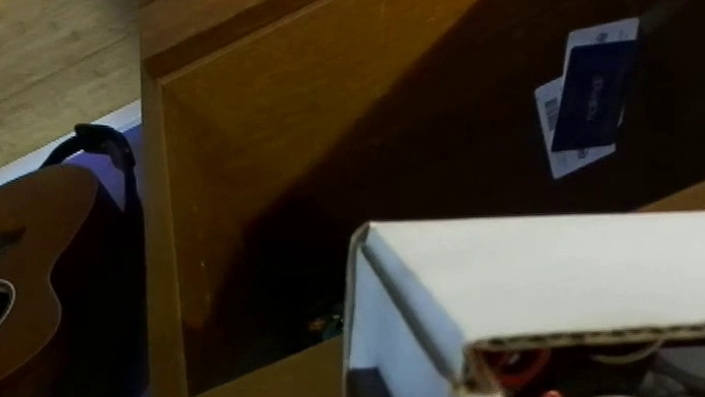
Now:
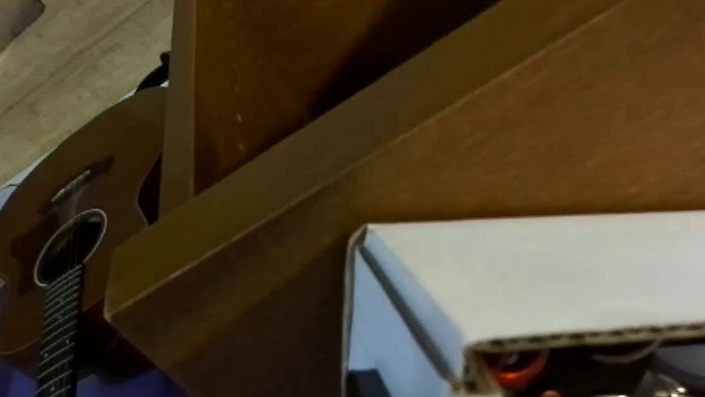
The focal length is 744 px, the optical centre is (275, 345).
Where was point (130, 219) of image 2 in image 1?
[40, 296]
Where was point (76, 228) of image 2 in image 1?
out of view
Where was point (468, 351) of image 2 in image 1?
moved
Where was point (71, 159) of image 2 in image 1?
out of view
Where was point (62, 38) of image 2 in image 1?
out of view
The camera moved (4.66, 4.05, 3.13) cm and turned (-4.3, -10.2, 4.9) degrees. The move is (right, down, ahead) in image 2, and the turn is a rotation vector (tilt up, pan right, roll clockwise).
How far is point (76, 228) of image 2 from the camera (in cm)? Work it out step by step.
Match in image 1: out of view, so can't triangulate
Depth ≈ 92.8 cm
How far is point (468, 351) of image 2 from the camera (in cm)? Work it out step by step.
Match in image 1: it moved, so can't triangulate
Depth ≈ 12.4 cm
